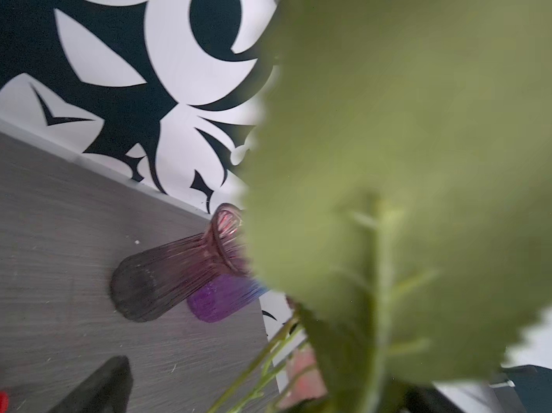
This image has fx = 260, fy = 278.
Query: Which way should the gripper drift, left or right, to steer clear of the purple vase at pixel (x=157, y=276)?
Result: right
Query: If the gripper must move toward the purple vase at pixel (x=157, y=276), should it shift right or left in this view?
Result: left
